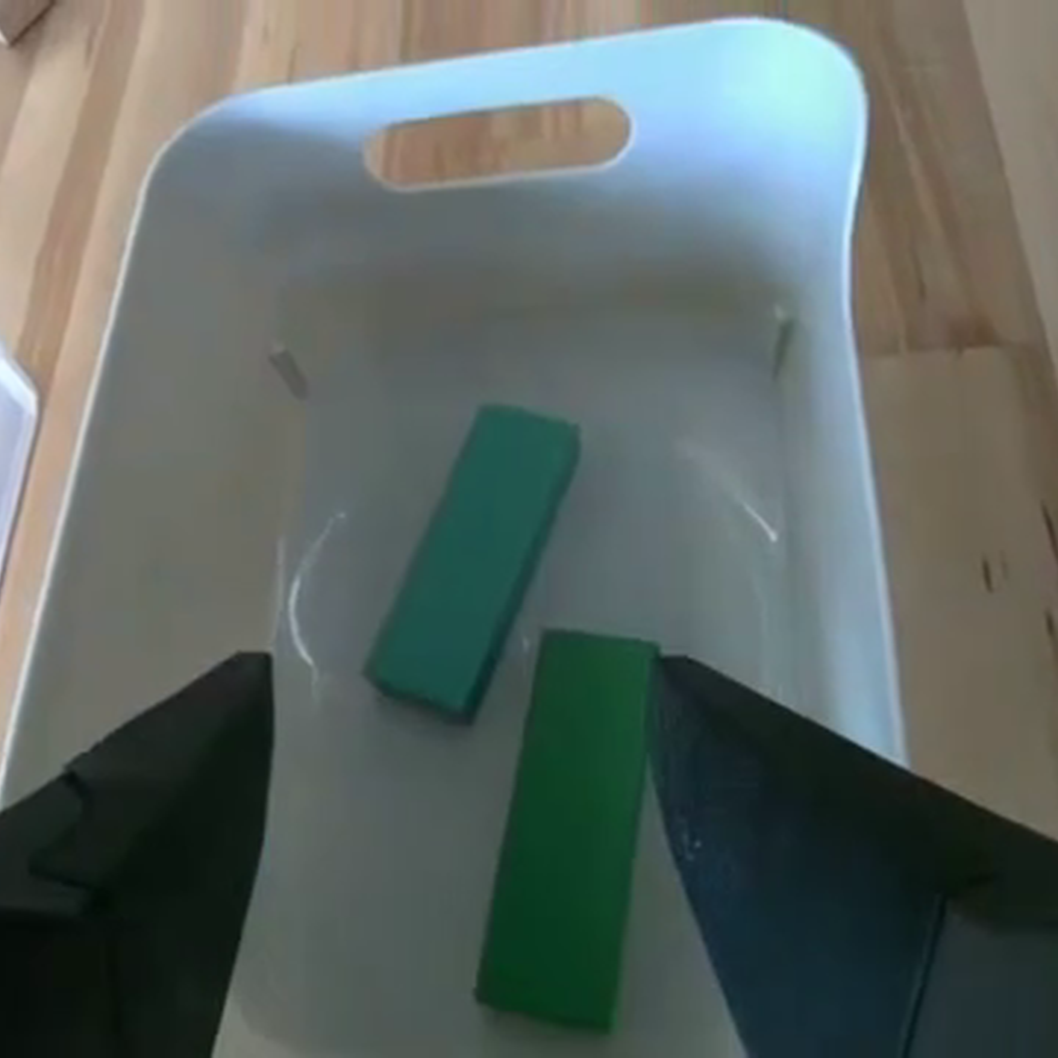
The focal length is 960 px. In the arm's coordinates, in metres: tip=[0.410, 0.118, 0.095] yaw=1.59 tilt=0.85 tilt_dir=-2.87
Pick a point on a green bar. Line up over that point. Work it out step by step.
Green bar: at (548, 980)
Spot straight below the gripper: (571, 834)
Gap right in the picture ~ -0.007 m
Gap up in the picture ~ -0.027 m
Picture right, in the arm's axes = (cos(yaw), sin(yaw)) = (cos(1.59), sin(1.59)) = (-0.019, 1.000)
Picture up, in the arm's axes = (-sin(yaw), cos(yaw)) = (-1.000, -0.019)
Move = gap right * picture right + gap up * picture up = -0.007 * (-0.019, 1.000) + (-0.027) * (-1.000, -0.019) = (0.027, -0.006) m
New position = tip + move = (0.410, 0.118) + (0.027, -0.006) = (0.437, 0.112) m
Length of the move = sqrt(0.027**2 + (-0.006)**2) = 0.028 m
Lined up before the move (within 0.02 m)? 0.028 >= 0.02, so no
